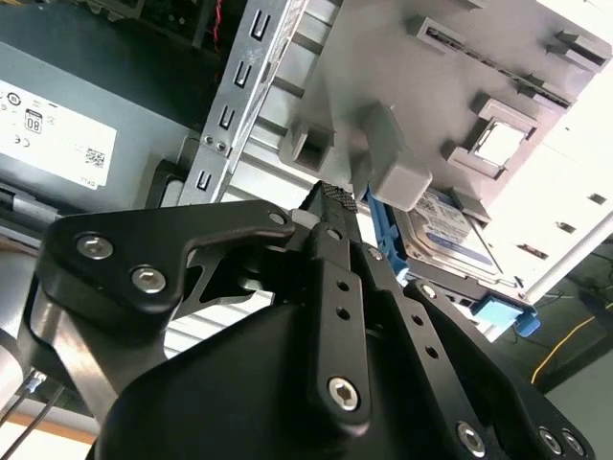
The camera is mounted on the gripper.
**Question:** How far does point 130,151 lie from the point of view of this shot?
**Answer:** I'd estimate 20.9 cm.

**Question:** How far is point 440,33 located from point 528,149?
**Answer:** Just about 14.7 cm.

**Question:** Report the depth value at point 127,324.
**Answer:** It's roughly 6.7 cm from the lens.

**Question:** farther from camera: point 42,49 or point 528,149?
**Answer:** My answer is point 528,149.

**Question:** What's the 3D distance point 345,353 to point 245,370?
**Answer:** Close to 1.9 cm.

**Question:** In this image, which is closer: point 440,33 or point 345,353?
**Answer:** Point 345,353 is nearer.

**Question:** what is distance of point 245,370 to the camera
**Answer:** Roughly 6.7 cm from the viewpoint.

